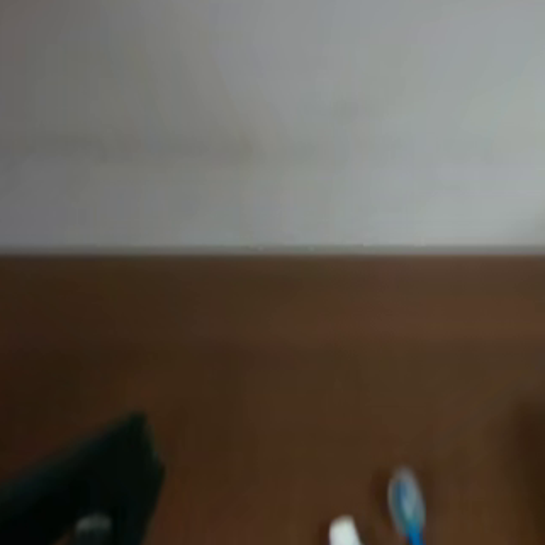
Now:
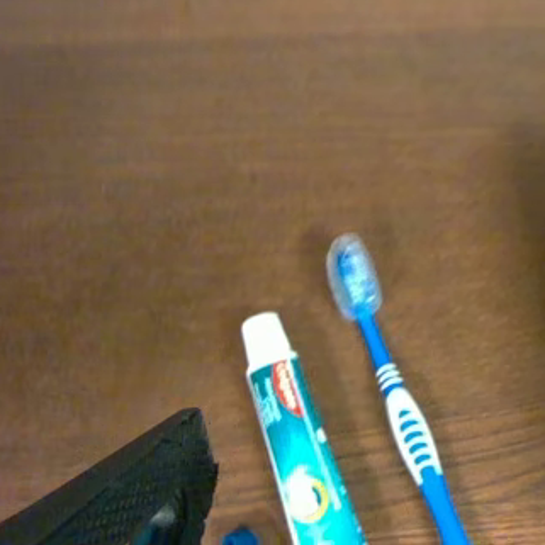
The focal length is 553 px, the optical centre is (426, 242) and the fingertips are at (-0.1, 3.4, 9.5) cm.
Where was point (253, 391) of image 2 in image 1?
out of view
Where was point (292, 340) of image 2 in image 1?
[362, 544]
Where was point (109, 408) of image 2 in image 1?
out of view
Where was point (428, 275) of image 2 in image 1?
[460, 508]
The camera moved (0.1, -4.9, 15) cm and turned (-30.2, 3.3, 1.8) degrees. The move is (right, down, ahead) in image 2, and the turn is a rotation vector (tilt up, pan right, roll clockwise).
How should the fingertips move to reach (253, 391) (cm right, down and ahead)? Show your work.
Match in image 1: out of view, so can't triangulate
Estimated depth ~ 22.5 cm
Right of the camera = (x - centre x) * depth / focal length = (253 - 426) * 22.5 / 553 = -7.0 cm
Down from the camera = (y - centre y) * depth / focal length = (391 - 242) * 22.5 / 553 = 6.1 cm
From the fingertips = (right, down, depth) - fingertips = (-7.0, 6.1, 22.5) - (-0.1, 3.4, 9.5) = (-6.9, 2.7, 13.0) cm
Between the fingers? no
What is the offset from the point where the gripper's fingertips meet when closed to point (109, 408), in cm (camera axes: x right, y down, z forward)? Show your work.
Match in image 1: out of view, so can't triangulate
Estimated depth ~ 23.4 cm
Right of the camera ~ -13.6 cm
Down from the camera ~ 7.1 cm
From the fingertips = (right, down, depth) - fingertips = (-13.6, 7.1, 23.4) - (-0.1, 3.4, 9.5) = (-13.5, 3.7, 13.9) cm
Between the fingers? no
